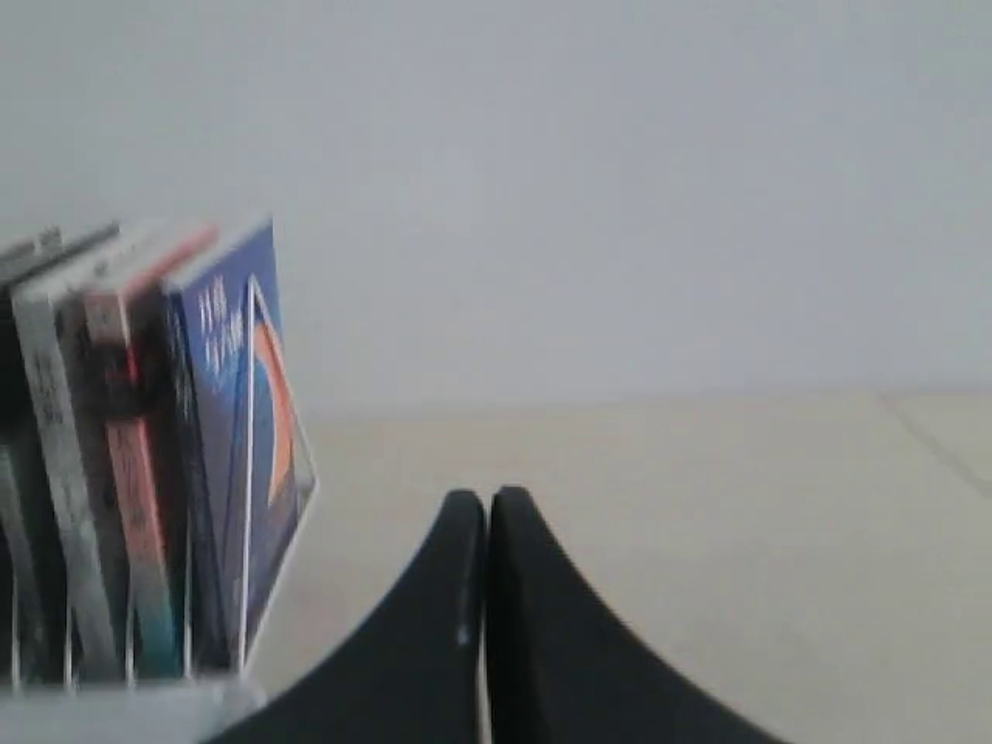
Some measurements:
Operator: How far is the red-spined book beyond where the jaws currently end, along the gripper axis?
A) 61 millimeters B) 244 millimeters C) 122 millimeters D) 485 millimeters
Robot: B
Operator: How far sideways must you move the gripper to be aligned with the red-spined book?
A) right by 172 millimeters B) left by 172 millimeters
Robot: B
